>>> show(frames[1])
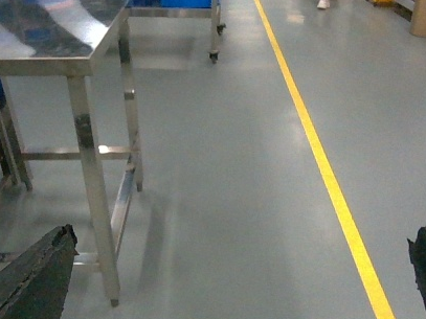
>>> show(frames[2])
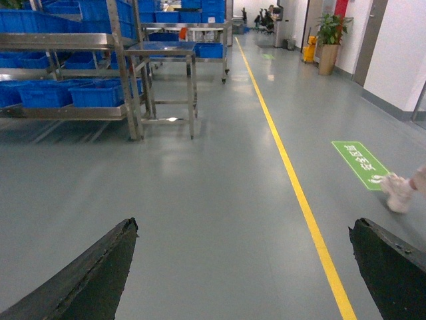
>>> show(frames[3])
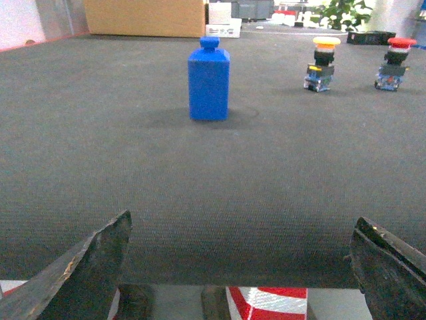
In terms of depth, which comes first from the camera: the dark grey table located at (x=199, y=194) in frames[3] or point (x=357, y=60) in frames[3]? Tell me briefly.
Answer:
the dark grey table located at (x=199, y=194) in frames[3]
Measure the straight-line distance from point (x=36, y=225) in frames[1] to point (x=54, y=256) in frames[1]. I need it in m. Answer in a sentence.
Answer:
I get 1.62 m.
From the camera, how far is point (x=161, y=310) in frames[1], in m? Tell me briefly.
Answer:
Somewhere near 1.26 m.
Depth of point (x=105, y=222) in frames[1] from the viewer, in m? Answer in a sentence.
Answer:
Its depth is about 1.09 m.
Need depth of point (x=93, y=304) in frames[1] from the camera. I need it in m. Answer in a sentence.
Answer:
It's roughly 1.27 m from the lens.
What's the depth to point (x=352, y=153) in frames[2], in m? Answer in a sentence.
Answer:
It's about 2.27 m away.
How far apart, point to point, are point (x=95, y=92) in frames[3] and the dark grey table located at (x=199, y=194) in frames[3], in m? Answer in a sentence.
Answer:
I get 0.31 m.
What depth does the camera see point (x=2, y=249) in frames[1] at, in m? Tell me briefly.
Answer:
Looks like 1.46 m.
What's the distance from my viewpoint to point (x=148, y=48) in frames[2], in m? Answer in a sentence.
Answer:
It's about 2.19 m away.
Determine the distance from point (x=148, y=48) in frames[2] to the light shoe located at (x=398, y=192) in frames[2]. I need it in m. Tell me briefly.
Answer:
~2.08 m
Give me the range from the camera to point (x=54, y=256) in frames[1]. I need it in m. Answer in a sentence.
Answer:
It's 0.09 m away.
